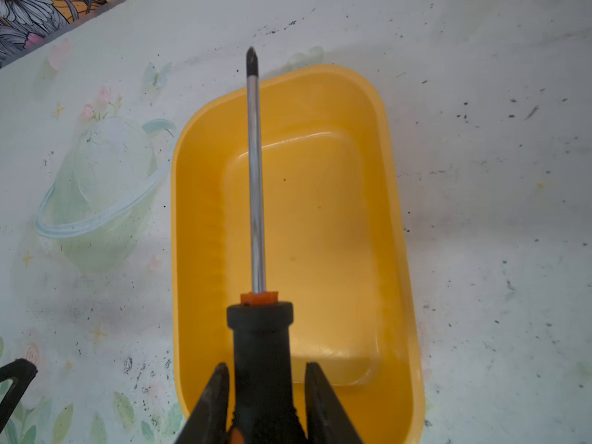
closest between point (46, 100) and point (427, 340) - Point (427, 340)
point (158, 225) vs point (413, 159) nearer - Point (413, 159)
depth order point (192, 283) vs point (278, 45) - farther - Point (278, 45)
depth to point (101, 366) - 27.5 cm
